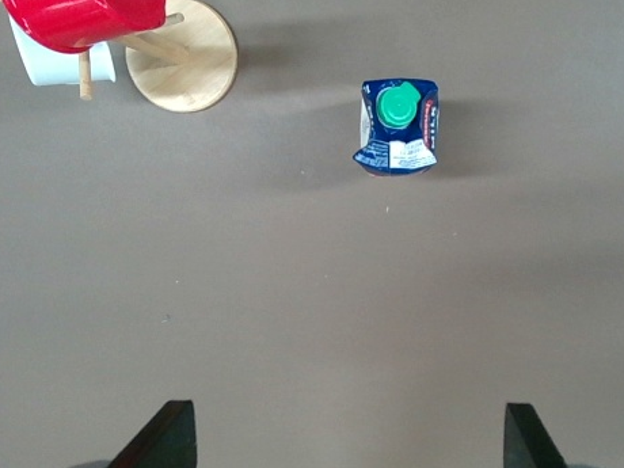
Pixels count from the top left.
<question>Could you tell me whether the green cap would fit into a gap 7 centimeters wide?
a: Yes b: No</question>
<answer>a: Yes</answer>
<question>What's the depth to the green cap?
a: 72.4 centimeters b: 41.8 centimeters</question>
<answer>b: 41.8 centimeters</answer>
